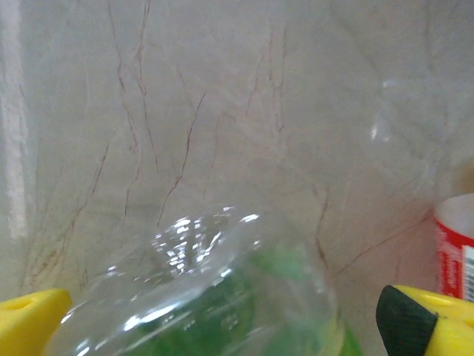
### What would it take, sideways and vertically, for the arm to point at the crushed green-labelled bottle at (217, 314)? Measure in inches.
left: 0.1 in and down: 0.4 in

